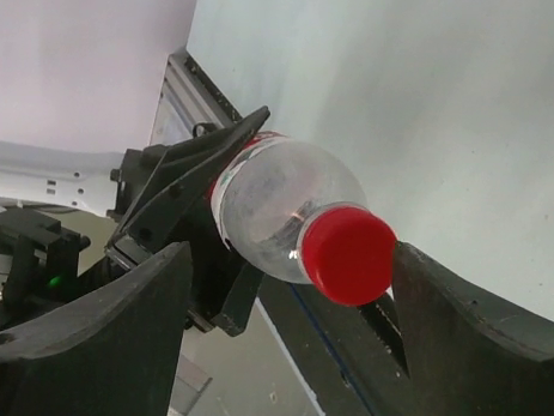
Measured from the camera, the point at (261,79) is 22.0 inches away.
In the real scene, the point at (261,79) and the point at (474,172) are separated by 12.2 inches, point to point.
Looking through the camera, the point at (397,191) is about 15.2 inches away.
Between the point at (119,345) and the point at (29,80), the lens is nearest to the point at (119,345).
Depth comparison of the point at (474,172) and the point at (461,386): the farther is the point at (474,172).
